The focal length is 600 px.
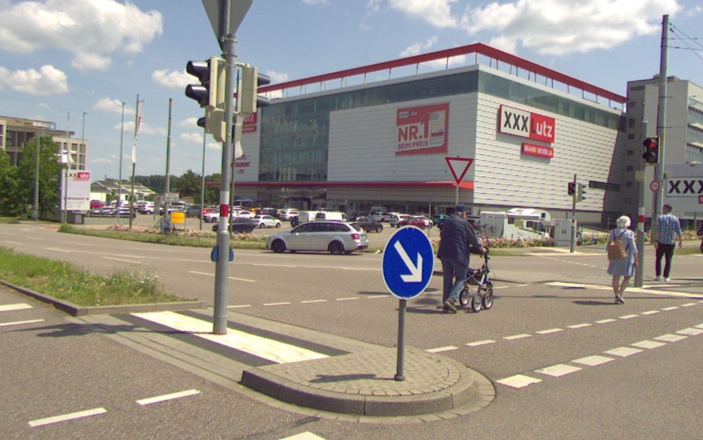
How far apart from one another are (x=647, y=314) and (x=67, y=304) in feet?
28.5

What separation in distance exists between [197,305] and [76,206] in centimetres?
6163

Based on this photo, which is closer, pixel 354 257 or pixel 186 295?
pixel 186 295

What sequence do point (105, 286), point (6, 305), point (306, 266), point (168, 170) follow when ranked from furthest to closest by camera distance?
1. point (168, 170)
2. point (306, 266)
3. point (105, 286)
4. point (6, 305)

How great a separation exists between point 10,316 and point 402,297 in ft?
20.4

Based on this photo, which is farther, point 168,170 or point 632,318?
point 168,170

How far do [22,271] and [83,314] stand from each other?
5192 mm

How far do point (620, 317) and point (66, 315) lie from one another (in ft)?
25.6

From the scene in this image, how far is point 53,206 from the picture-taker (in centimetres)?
7125

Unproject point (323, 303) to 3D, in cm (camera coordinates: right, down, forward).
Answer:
(-48, 132, 994)

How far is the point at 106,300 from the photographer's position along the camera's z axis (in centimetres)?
884

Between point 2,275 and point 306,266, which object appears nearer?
point 2,275

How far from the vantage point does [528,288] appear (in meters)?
12.6

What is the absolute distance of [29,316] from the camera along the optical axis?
26.0ft

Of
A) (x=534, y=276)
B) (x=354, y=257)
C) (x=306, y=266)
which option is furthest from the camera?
(x=354, y=257)

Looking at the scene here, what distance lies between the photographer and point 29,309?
840 centimetres

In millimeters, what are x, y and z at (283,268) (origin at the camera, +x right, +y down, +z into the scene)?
(-1933, 1296, 16839)

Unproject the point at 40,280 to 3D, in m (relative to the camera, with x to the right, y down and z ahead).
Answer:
(-5.27, 0.98, 9.99)

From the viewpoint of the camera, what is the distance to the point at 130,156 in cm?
4912

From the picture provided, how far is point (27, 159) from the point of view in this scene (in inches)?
2694

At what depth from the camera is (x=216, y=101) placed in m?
7.32

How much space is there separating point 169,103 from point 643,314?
4014 centimetres

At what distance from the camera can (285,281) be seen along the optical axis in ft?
43.2
